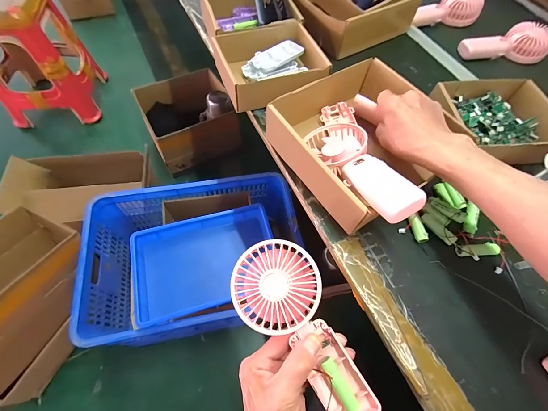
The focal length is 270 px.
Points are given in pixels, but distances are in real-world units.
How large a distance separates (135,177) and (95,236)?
397mm

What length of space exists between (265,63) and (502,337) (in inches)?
19.87

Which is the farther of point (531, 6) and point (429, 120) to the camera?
point (531, 6)

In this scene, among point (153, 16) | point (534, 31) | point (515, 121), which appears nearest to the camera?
point (515, 121)

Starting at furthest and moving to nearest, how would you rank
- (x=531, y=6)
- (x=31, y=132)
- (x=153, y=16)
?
(x=153, y=16), (x=31, y=132), (x=531, y=6)

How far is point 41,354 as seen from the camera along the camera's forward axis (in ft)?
2.363

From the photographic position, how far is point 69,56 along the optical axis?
1275 millimetres

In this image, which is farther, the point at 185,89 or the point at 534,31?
the point at 185,89

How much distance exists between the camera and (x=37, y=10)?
0.957 m

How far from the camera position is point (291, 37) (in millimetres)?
492

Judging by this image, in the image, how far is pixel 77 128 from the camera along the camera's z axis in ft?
4.141

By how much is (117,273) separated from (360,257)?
806 mm

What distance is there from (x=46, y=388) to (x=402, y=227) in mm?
1087

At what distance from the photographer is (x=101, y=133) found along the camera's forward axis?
4.182 ft

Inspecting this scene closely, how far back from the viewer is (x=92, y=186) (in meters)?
0.992

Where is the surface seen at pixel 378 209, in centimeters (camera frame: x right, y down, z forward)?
(11.2, 0.5, 28.8)

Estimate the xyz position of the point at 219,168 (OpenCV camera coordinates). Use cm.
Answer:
(-24.4, -16.6, 120.2)

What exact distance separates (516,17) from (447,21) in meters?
0.239

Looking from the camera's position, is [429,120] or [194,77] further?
[194,77]

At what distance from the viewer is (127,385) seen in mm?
828

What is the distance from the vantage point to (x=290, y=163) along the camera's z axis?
394 millimetres

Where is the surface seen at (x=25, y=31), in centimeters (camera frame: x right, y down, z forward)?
(-86.0, -60.1, 93.4)

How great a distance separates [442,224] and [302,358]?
24.8 cm
